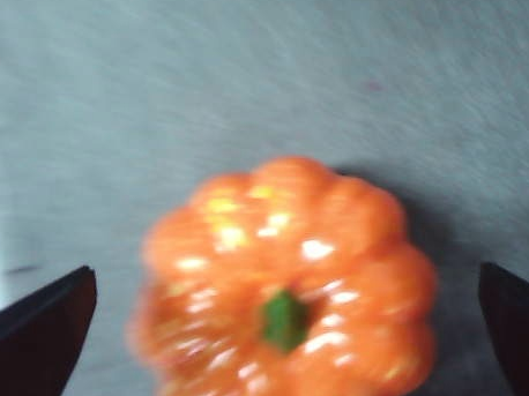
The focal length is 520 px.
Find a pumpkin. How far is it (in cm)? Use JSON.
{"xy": [283, 297], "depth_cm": 12.8}
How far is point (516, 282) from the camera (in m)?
0.109
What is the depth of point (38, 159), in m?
0.196
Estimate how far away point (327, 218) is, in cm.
13.3
